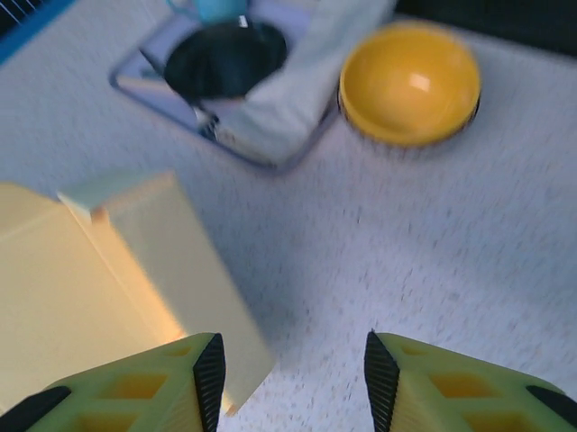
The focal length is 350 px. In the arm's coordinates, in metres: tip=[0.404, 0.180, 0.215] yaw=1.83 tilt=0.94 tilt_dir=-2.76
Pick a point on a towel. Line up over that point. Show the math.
Towel: pixel (281, 112)
Spot straight below the gripper: (337, 380)
Offset right in the image ≈ -0.040 m
Offset up in the image ≈ 0.251 m
Image right, in the arm's axes = (cos(yaw), sin(yaw)) = (cos(1.83), sin(1.83)) = (-0.256, 0.967)
Image up, in the arm's axes = (-sin(yaw), cos(yaw)) = (-0.967, -0.256)
Move = offset right × image right + offset up × image up = -0.040 × (-0.256, 0.967) + 0.251 × (-0.967, -0.256) = (-0.232, -0.103) m
Goal = tip + move = (0.404, 0.180) + (-0.232, -0.103) = (0.172, 0.077) m
Length of the move = √((-0.232)² + (-0.103)²) = 0.254 m
Lined up before moving (within 0.02 m)? 0.254 ≥ 0.02, so no
